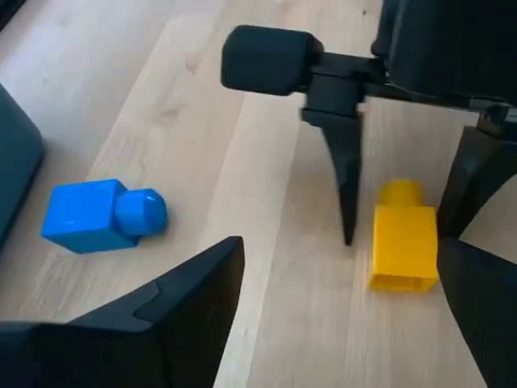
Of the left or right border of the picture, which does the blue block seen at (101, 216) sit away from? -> right
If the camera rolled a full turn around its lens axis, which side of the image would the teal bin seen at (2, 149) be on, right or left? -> left
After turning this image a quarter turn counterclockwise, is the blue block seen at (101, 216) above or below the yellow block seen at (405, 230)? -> below
